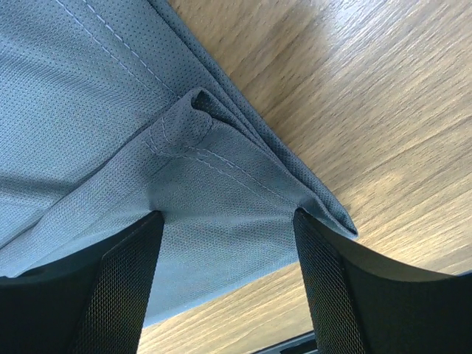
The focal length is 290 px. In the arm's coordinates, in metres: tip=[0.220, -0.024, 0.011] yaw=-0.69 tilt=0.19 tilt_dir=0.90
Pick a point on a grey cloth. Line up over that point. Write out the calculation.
Grey cloth: at (125, 125)
Spot straight below the gripper: (226, 216)
Gap right in the picture ≈ -0.037 m
Gap up in the picture ≈ 0.055 m
Picture right, in the arm's axes = (cos(yaw), sin(yaw)) = (cos(-0.69), sin(-0.69)) = (0.771, -0.637)
Picture up, in the arm's axes = (-sin(yaw), cos(yaw)) = (0.637, 0.771)
Move = gap right × picture right + gap up × picture up = -0.037 × (0.771, -0.637) + 0.055 × (0.637, 0.771) = (0.007, 0.066) m
New position = tip + move = (0.220, -0.024) + (0.007, 0.066) = (0.227, 0.042) m
Distance to move = √(0.007² + 0.066²) = 0.066 m
Lined up before the move (within 0.02 m)? 0.066 ≥ 0.02, so no
